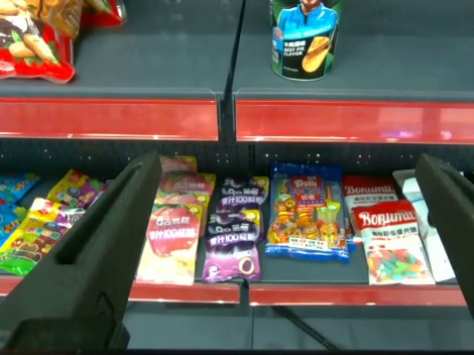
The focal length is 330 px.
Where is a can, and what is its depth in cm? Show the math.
Location: (303, 11)
Edges: (272, 36), (336, 36)
Apparent size = 336 - 272 = 64 px
Actual size ≈ 6.0 cm
Depth = focal length × actual size / apparent size = 330 × 6.0 / 64 = 30.9 cm
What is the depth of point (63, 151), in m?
0.797
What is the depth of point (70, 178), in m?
0.774
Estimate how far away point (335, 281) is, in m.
0.604
